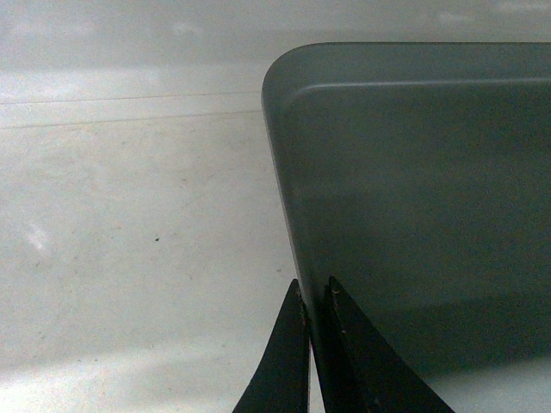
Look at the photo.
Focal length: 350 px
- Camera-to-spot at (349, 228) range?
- approximately 11.8 centimeters
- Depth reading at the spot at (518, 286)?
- approximately 11.3 centimeters
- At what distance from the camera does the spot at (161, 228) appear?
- approximately 24.1 centimeters
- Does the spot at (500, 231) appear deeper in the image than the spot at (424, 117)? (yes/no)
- no
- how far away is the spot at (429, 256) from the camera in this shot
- approximately 11.5 centimeters
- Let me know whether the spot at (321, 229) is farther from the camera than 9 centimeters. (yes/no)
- yes
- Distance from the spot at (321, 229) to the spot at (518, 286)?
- approximately 6.7 centimeters
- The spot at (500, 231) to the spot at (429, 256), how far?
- approximately 3.3 centimeters
